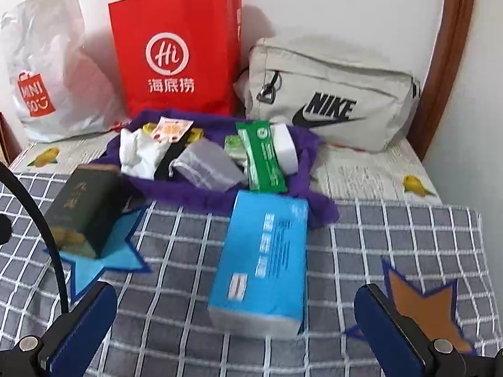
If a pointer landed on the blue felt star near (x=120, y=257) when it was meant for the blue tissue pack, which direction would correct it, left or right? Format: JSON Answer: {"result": "right"}
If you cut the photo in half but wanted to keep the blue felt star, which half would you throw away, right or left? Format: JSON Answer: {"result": "right"}
